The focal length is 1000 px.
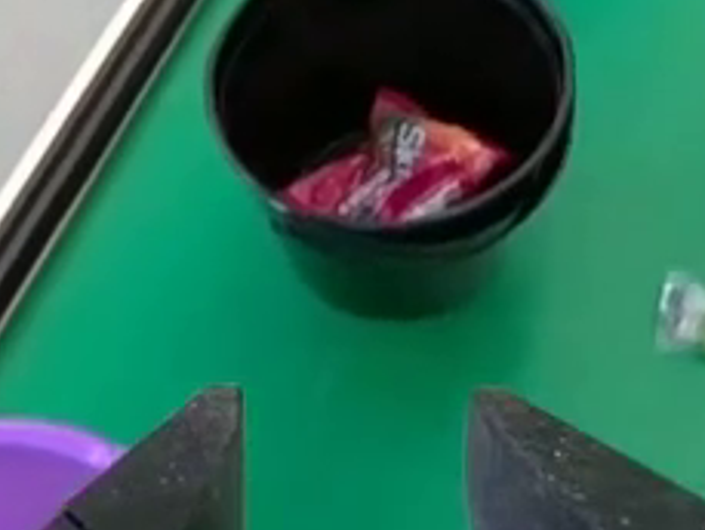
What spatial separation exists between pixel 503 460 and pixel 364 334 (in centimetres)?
37.7

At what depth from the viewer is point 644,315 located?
1.523 ft

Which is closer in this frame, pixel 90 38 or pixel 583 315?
pixel 583 315

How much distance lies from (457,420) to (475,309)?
55 millimetres

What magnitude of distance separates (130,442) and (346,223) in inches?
6.41

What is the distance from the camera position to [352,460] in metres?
0.441

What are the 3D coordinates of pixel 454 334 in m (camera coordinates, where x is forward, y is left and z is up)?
(0.466, -0.045, -0.032)

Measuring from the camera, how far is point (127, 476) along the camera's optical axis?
0.080 meters

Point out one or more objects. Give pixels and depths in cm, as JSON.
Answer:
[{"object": "black cup", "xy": [395, 171], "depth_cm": 47.1}]

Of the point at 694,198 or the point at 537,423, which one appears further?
the point at 694,198

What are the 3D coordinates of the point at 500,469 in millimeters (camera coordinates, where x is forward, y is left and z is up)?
(93, -13, -19)

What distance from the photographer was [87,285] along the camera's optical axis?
492 mm

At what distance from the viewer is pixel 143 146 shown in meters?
0.531

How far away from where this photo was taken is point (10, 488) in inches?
13.05

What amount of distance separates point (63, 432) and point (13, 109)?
143.7 centimetres

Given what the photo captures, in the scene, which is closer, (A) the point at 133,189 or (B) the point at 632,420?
(B) the point at 632,420

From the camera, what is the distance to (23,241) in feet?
1.616

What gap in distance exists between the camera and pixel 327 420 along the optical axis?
0.451 metres
